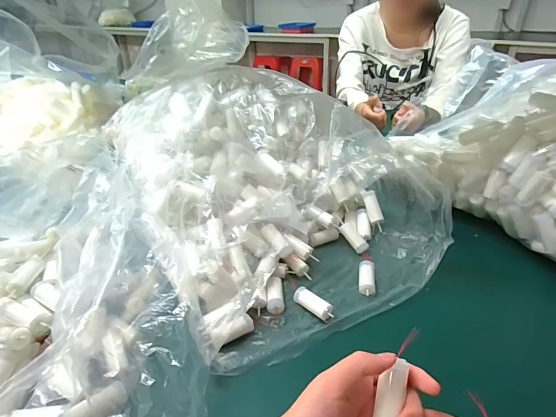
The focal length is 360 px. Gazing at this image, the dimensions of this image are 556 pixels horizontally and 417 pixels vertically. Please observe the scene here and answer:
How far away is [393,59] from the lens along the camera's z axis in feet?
3.96

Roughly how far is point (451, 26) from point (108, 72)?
101.8 centimetres

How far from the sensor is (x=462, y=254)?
55.7 cm

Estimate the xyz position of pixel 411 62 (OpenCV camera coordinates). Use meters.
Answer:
(0.435, -0.476, 1.189)

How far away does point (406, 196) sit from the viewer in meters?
0.54

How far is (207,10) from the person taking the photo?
100.2 cm

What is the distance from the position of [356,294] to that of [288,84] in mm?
314

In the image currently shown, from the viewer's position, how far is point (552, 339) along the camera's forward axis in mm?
426

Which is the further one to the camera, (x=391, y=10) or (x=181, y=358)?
(x=391, y=10)

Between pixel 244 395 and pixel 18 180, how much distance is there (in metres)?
0.34

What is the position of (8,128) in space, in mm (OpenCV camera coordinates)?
(-586, -175, 794)

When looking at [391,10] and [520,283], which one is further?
[391,10]

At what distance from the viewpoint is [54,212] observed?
48.7 centimetres

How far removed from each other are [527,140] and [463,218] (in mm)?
167

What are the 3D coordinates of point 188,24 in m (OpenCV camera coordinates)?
(-0.247, -0.510, 1.009)

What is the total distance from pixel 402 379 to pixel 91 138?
45.7 cm

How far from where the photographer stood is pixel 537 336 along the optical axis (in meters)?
0.43

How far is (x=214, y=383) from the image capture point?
1.245ft

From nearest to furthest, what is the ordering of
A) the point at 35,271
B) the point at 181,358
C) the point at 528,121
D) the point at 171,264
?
the point at 181,358
the point at 171,264
the point at 35,271
the point at 528,121

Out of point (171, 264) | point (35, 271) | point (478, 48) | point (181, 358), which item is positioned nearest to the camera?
point (181, 358)

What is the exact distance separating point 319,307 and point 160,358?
18.4 cm

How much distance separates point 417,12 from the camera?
3.665 ft

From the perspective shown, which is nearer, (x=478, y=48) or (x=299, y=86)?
(x=299, y=86)
